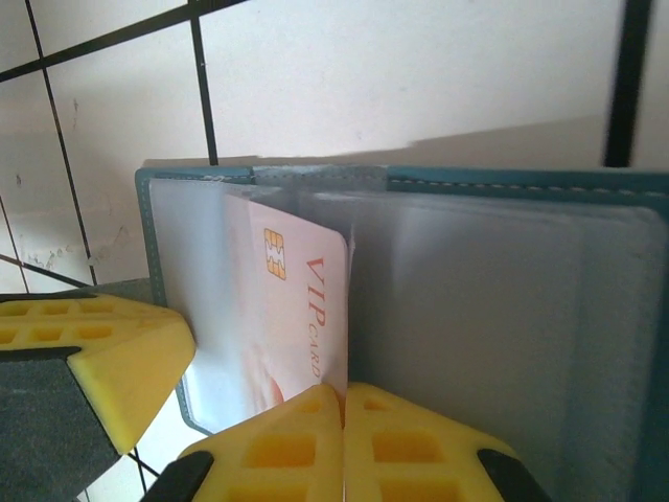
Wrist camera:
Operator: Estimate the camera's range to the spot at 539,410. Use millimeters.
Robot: 74 millimeters.
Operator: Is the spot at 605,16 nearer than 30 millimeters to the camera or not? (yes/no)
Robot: No.
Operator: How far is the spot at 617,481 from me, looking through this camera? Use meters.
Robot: 0.067 meters.
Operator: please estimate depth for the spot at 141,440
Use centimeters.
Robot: 21.4 centimeters.
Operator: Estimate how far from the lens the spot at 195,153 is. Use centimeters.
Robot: 12.5 centimeters.
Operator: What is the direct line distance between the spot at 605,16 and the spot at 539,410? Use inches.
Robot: 2.6 inches.
